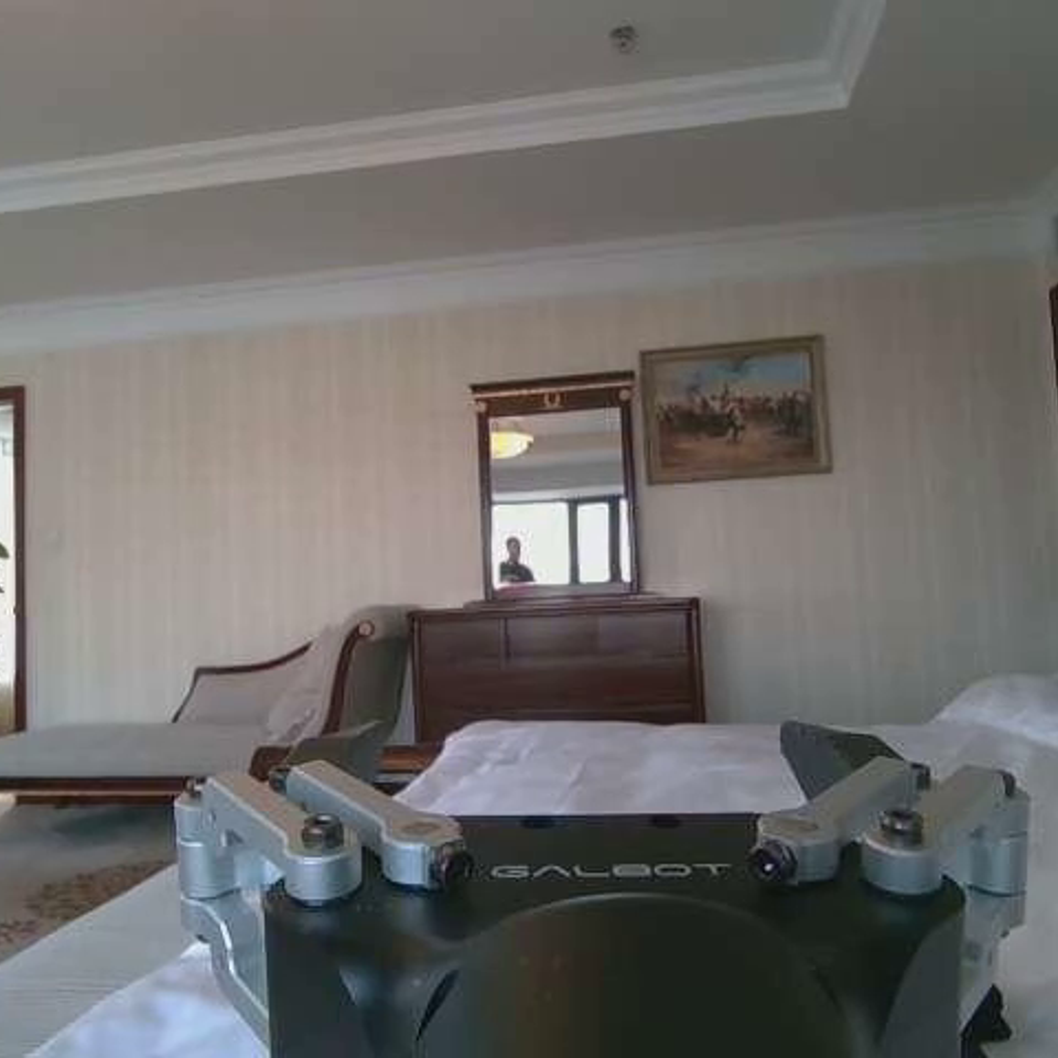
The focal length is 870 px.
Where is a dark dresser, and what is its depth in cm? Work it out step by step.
Pixel: (613, 655)
Opposite edges: (413, 677), (700, 653)
Apparent span = √((700 − 413)² + (677 − 653)²) = 288 px
Actual span ≈ 112.0 cm
Distance from the camera = focal length × actual span ÷ apparent span = 870 × 112.0 ÷ 288 = 338.3 cm
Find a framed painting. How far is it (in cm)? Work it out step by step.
Pixel: (737, 408)
Opposite edges: (645, 417), (825, 403)
Apparent span = √((825 − 645)² + (417 − 403)²) = 181 px
Actual span ≈ 76.7 cm
Distance from the camera = focal length × actual span ÷ apparent span = 870 × 76.7 ÷ 181 = 368.7 cm
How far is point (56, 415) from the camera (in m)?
4.217
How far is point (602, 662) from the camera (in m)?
3.323
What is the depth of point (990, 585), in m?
3.567
